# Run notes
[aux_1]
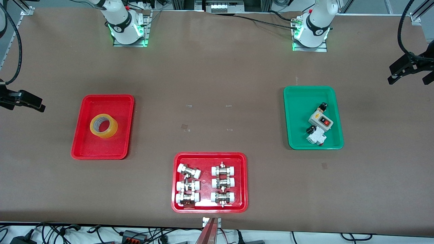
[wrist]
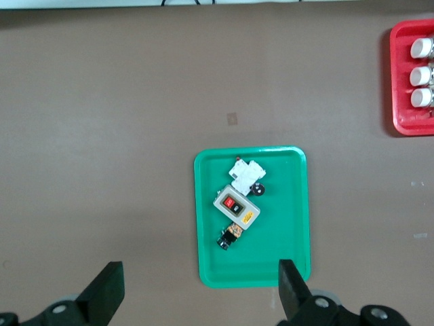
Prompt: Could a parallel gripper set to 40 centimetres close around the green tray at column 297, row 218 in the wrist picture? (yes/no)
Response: yes

